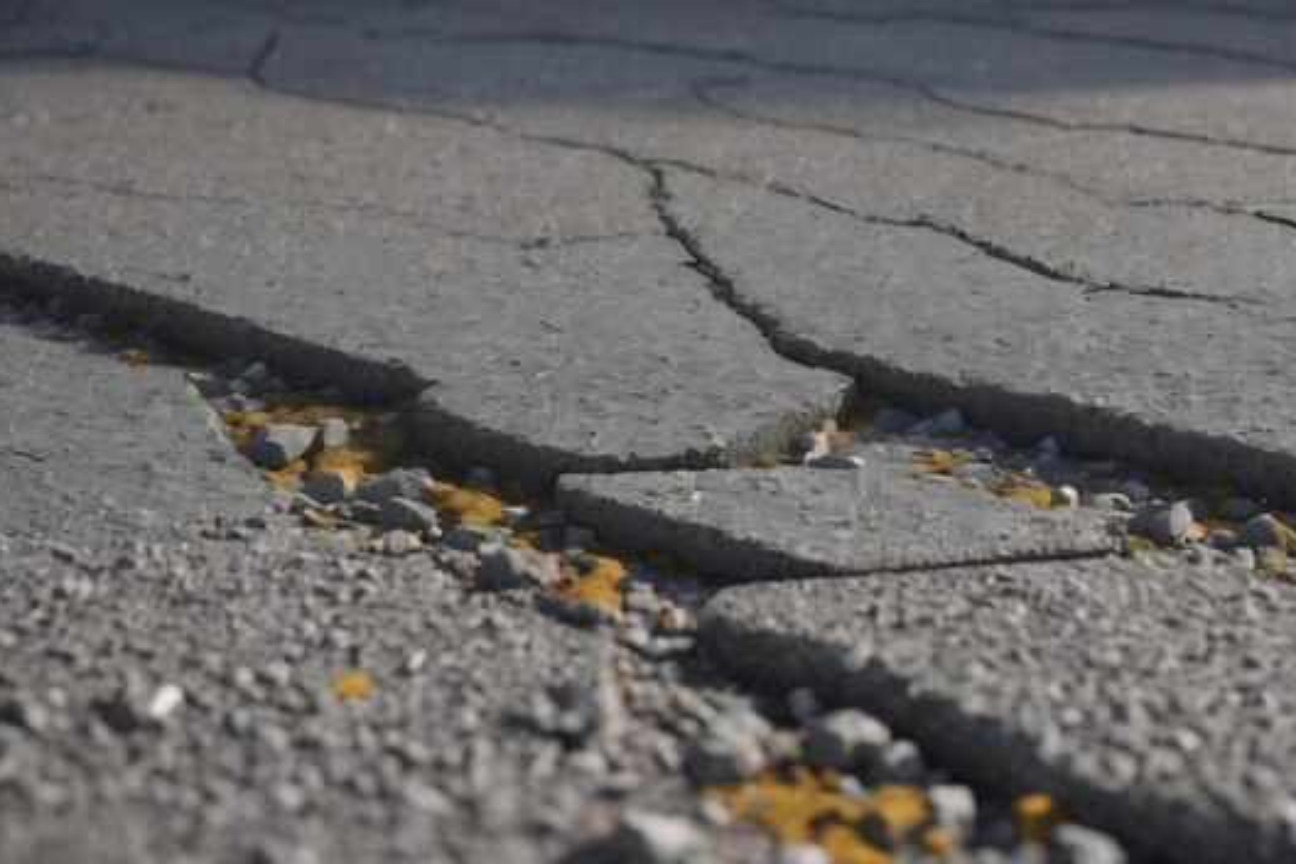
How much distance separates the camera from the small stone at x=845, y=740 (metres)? 1.11
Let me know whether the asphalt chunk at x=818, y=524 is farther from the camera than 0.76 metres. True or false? True
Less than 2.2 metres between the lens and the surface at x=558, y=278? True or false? True
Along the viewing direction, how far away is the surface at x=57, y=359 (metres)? 1.52
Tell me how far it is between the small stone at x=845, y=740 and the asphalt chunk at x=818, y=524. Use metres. 0.19
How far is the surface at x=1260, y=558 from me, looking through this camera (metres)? 1.27
